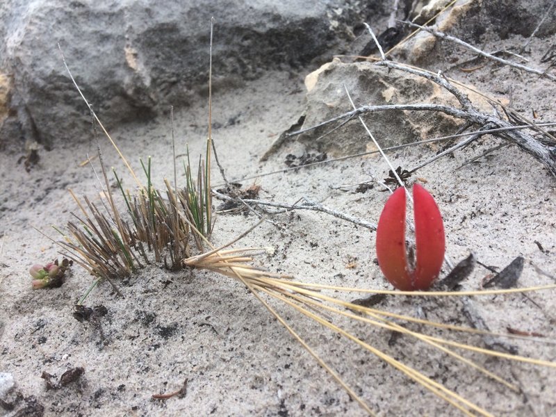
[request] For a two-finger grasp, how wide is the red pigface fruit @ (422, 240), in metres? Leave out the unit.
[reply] 0.022
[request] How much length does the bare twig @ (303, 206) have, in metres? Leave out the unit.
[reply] 0.071
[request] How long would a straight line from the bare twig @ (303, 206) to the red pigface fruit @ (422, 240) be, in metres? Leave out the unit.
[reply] 0.077
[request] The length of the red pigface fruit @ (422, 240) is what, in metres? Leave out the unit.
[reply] 0.035
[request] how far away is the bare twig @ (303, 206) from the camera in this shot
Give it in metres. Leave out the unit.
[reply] 0.274
